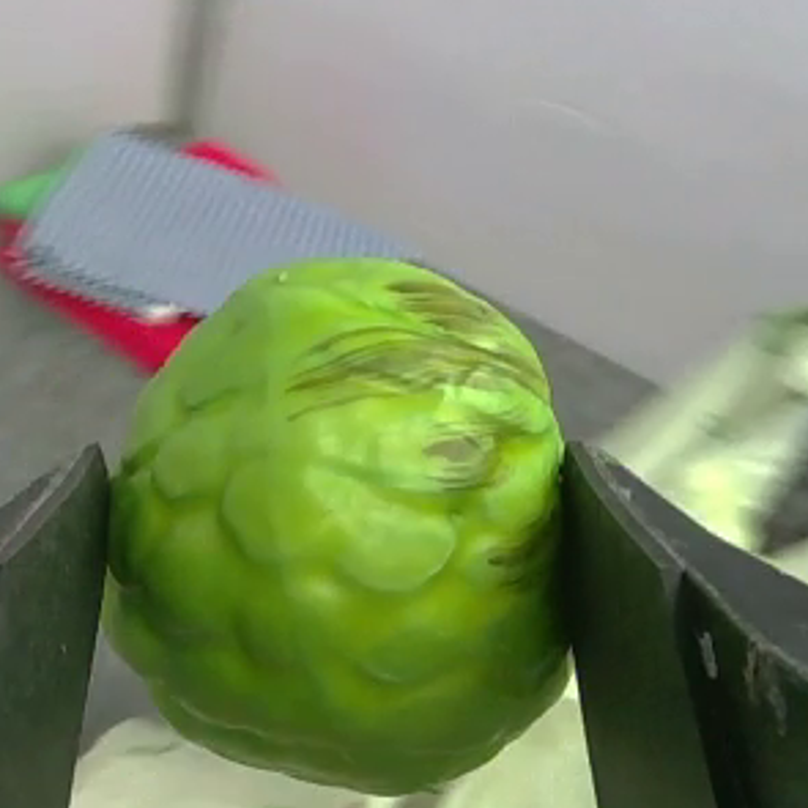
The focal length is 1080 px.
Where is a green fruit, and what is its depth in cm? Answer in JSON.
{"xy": [330, 606], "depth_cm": 12.0}
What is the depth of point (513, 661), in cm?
12.9
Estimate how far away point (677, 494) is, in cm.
29.4
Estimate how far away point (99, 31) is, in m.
0.904
